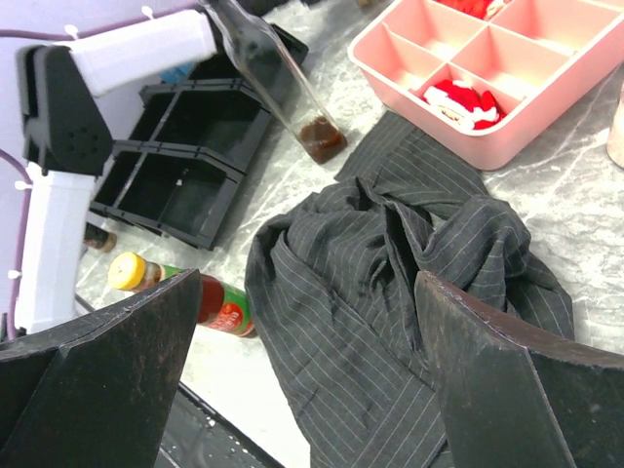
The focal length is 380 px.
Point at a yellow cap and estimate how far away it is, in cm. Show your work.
Pixel: (127, 270)
Opposite edges: (119, 289), (133, 253)
Span in pixels = sqrt((133 - 119)**2 + (289 - 253)**2) = 39 px
True span ~ 3.2 cm
Depth = focal length * true span / span in pixels = 380 * 3.2 / 39 = 31.2 cm
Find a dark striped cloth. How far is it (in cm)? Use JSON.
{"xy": [334, 263], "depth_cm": 41.0}
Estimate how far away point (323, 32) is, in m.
0.661
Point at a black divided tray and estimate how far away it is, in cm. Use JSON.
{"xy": [174, 179], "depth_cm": 65.3}
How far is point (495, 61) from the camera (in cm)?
45.0
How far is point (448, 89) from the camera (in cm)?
41.0
